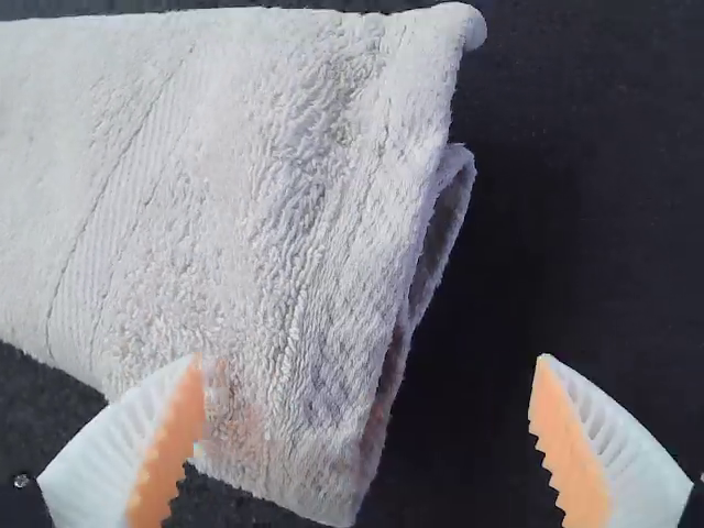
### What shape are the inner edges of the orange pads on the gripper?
Jagged, like saw teeth

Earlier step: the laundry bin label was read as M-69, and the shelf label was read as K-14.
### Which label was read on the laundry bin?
M-69

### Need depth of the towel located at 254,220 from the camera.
0.114 m

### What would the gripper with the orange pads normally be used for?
It is used for grasping and picking up objects.

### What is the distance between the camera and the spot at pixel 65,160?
0.143 m

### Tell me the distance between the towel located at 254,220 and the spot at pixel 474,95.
0.071 m

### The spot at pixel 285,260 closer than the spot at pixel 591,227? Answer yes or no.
yes

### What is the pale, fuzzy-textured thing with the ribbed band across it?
It is a folded terry cloth towel.

